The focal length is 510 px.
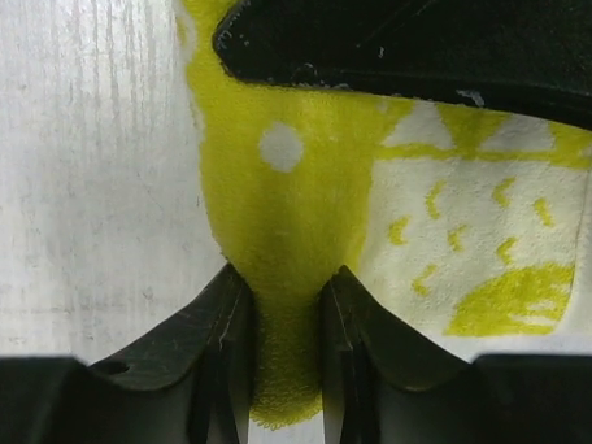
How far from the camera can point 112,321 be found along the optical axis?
168 millimetres

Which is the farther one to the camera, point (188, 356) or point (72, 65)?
point (72, 65)

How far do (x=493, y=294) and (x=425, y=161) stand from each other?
53mm

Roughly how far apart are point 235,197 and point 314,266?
0.082 ft

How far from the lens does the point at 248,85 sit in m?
0.111

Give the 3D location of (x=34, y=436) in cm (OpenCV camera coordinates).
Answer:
(-1.6, 1.3, 3.2)

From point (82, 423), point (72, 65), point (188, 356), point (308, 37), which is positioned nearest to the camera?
point (82, 423)

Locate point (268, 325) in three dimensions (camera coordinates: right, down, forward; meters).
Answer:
(-0.007, 0.024, 0.122)

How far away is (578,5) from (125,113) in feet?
0.384

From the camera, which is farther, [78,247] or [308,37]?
[78,247]

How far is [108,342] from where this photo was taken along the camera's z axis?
6.72 inches

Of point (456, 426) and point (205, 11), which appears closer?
point (456, 426)

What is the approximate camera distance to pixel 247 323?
0.394 ft

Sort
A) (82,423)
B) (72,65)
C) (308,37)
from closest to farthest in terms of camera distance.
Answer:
(82,423), (308,37), (72,65)

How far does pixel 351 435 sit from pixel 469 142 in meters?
0.102

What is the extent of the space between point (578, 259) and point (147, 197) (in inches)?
5.69

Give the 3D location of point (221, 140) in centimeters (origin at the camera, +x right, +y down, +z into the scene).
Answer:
(-1.7, -1.8, 11.4)

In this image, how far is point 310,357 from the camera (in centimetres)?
12.9

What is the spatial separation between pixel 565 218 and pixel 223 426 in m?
0.133

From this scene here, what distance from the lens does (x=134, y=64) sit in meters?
0.144

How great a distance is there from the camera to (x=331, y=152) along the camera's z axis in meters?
0.117

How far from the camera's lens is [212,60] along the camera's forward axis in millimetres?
111

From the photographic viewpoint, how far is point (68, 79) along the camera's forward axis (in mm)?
144
